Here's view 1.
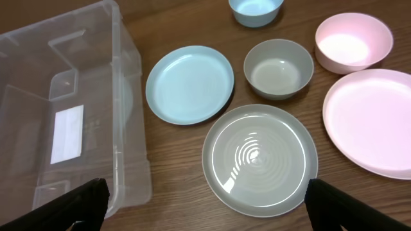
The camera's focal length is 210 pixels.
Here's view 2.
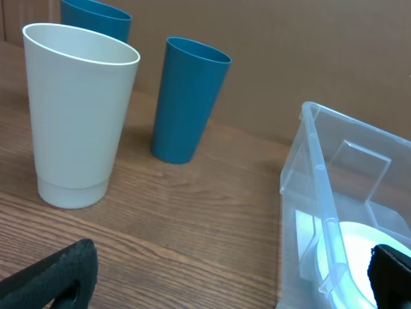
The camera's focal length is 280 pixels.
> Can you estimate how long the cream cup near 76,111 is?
7.0 inches
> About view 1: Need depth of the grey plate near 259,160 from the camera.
14.1 inches
